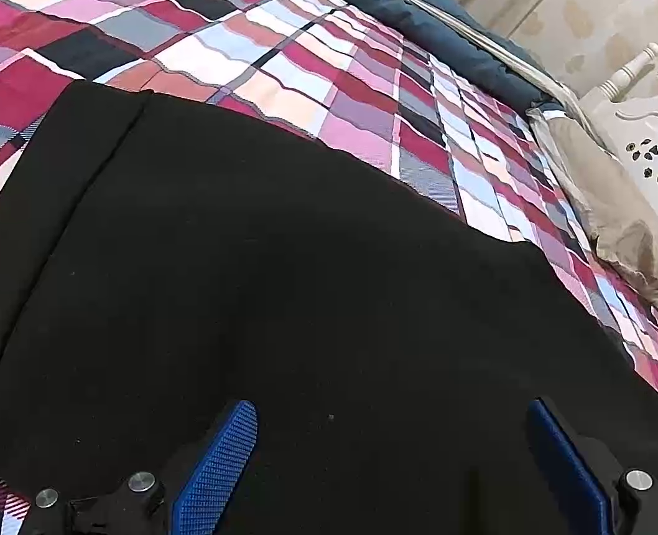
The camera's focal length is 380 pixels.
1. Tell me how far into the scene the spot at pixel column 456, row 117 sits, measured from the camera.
511 millimeters.
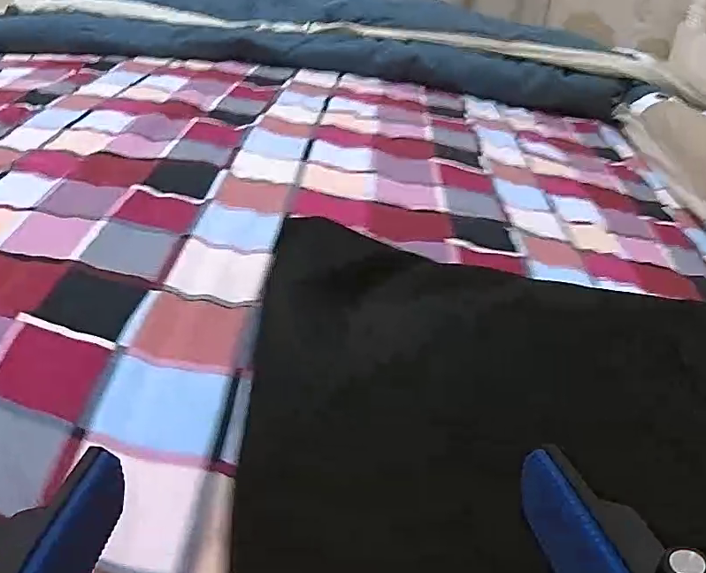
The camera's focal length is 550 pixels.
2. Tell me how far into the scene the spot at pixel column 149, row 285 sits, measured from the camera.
332 millimeters.
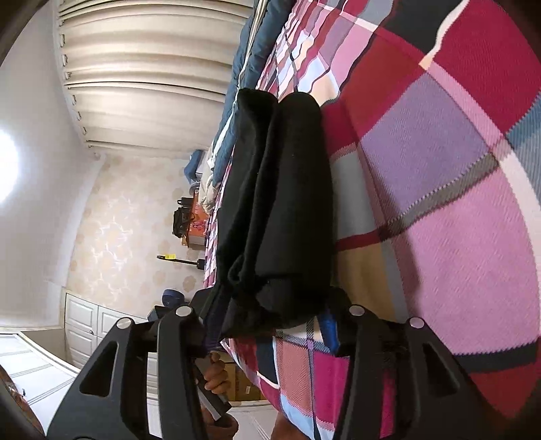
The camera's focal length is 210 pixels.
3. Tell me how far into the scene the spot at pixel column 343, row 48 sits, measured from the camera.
136 millimeters.
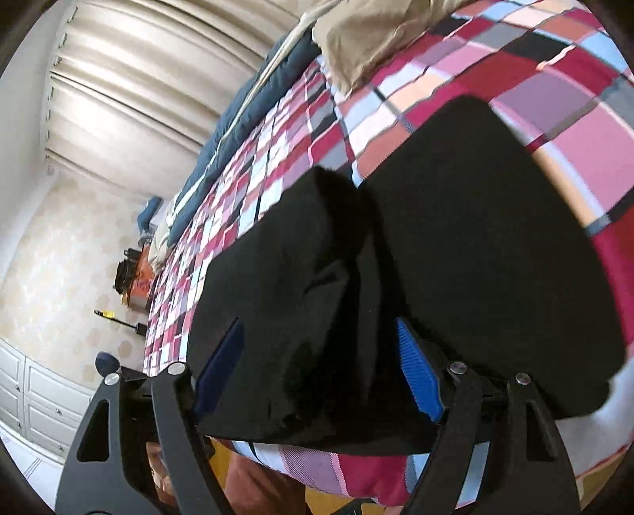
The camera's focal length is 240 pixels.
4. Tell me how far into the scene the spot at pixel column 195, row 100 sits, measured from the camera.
1300 millimeters.
